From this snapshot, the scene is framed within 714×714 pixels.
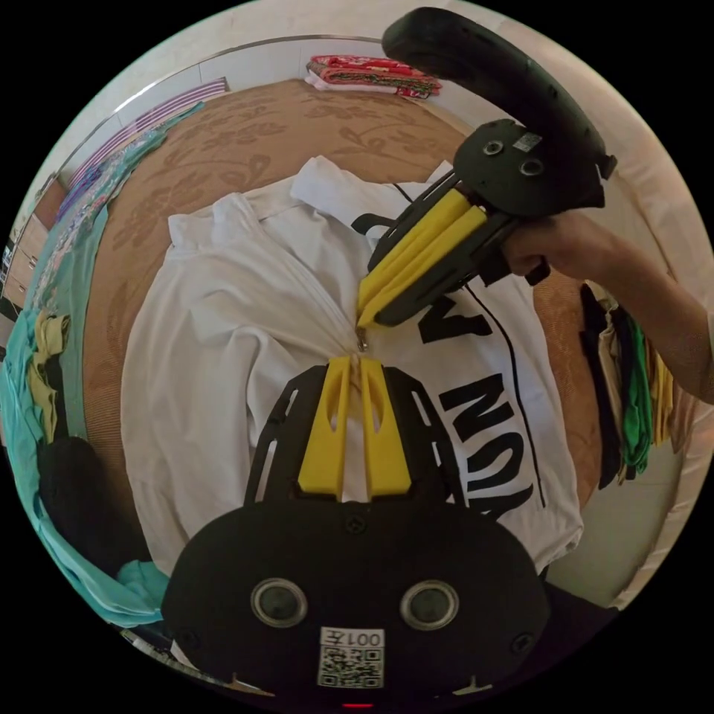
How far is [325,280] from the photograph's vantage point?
183 millimetres

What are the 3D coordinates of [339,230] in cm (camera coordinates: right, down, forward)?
(-2.3, -14.1, 19.6)

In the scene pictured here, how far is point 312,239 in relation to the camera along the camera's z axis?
0.621 ft

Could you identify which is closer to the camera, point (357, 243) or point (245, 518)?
point (245, 518)

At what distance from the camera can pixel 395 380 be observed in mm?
106

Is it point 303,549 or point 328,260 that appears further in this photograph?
point 328,260

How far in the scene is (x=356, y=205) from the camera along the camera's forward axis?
193mm

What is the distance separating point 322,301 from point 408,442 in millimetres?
139

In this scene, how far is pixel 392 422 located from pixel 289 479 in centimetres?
4.5

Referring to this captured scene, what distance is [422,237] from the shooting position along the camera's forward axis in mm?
97

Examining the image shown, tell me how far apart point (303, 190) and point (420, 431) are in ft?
0.89

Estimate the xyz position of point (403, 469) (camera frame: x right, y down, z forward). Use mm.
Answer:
(15, 37, 67)

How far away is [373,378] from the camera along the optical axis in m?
0.11

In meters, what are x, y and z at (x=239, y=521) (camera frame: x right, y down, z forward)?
(-0.035, 0.044, 0.044)

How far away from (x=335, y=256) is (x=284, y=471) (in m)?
0.19

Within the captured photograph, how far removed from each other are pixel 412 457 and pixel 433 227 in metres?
0.11

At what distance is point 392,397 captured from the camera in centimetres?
9.6

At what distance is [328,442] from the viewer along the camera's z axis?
0.250 feet

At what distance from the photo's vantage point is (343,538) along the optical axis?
0.04 metres

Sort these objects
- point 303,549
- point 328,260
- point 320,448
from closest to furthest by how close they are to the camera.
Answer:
1. point 303,549
2. point 320,448
3. point 328,260

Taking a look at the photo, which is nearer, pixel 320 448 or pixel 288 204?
pixel 320 448

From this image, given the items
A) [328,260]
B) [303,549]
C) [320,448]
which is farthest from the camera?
[328,260]
